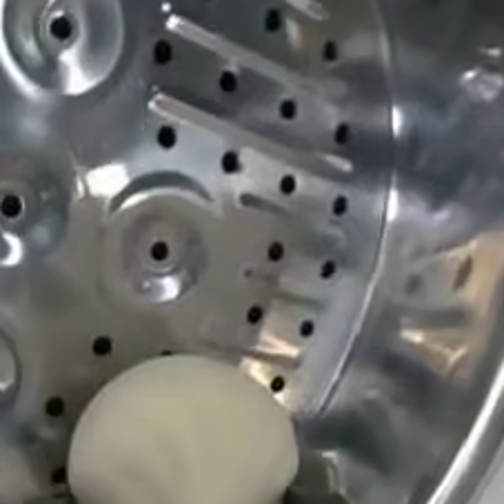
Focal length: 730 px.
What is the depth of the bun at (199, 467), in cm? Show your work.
Physical span ≈ 7.3 cm
Edges: (67, 467), (298, 467)
Span in pixels = 298 - 67 = 231 px
Depth = focal length × physical span / span in pixels = 730 × 7.3 / 231 = 23.1 cm
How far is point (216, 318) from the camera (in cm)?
24.7
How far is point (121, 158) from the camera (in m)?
0.220
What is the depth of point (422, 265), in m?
0.249
